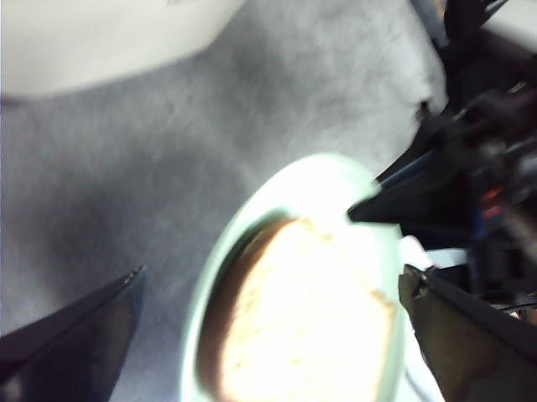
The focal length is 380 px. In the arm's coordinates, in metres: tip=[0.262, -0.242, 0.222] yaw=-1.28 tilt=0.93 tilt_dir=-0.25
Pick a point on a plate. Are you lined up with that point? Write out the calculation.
Plate: pixel (211, 285)
Where the gripper would land if lowered vertically: (249, 285)
Gap right in the image ≈ -0.013 m
Gap up in the image ≈ 0.000 m
Image right, in the arm's axes = (cos(yaw), sin(yaw)) = (cos(-1.28), sin(-1.28)) = (0.287, -0.958)
Image up, in the arm's axes = (-sin(yaw), cos(yaw)) = (0.958, 0.287)
Move = gap right * image right + gap up * image up = -0.013 * (0.287, -0.958) + 0.000 * (0.958, 0.287) = (-0.004, 0.012) m
New position = tip + move = (0.262, -0.242) + (-0.004, 0.012) = (0.258, -0.230) m
Distance to move = sqrt((-0.004)^2 + 0.012^2) = 0.013 m
Lined up (within 0.02 m)? 0.013 < 0.02, so yes
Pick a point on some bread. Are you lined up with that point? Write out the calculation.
Bread: pixel (303, 327)
Where the gripper would land if lowered vertically: (249, 285)
Gap right in the image ≈ 0.032 m
Gap up in the image ≈ -0.014 m
Image right, in the arm's axes = (cos(yaw), sin(yaw)) = (cos(-1.28), sin(-1.28)) = (0.287, -0.958)
Image up, in the arm's axes = (-sin(yaw), cos(yaw)) = (0.958, 0.287)
Move = gap right * image right + gap up * image up = 0.032 * (0.287, -0.958) + (-0.014) * (0.958, 0.287) = (-0.004, -0.035) m
New position = tip + move = (0.262, -0.242) + (-0.004, -0.035) = (0.258, -0.277) m
Distance to move = sqrt((-0.004)^2 + (-0.035)^2) = 0.035 m
Lined up (within 0.02 m)? 0.035 >= 0.02, so no
